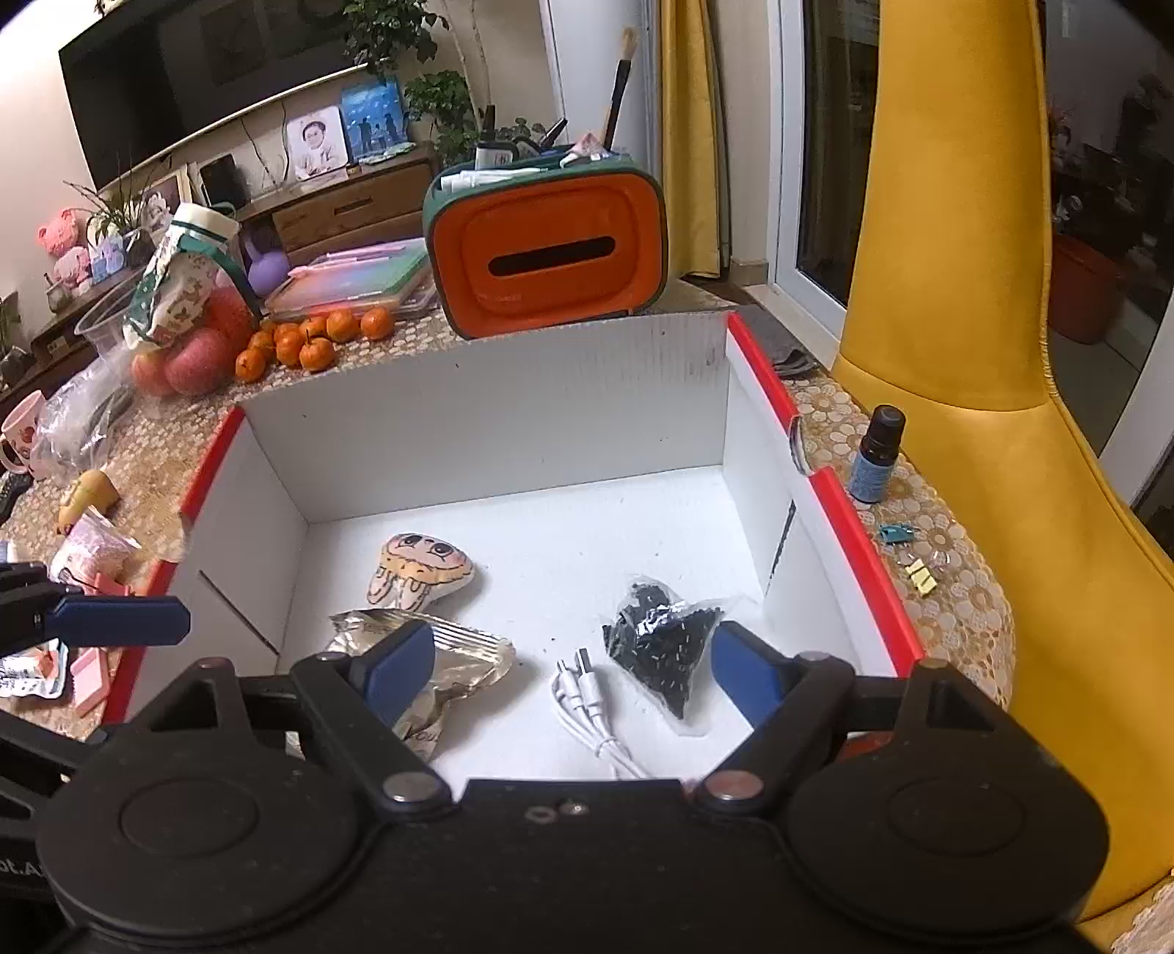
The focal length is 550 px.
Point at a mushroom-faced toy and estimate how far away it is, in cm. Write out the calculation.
Pixel: (419, 573)
Edge pixels: (377, 566), (468, 584)
Span in the image = sqrt((468 - 377)^2 + (584 - 566)^2) = 93 px
Physical span: about 5.0 cm
Depth = focal length * physical span / span in the image = 550 * 5.0 / 93 = 29.6 cm
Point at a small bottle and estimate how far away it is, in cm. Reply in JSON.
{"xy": [877, 456], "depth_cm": 27.9}
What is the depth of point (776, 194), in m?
1.277
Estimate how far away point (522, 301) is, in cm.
42.2
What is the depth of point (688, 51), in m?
1.033
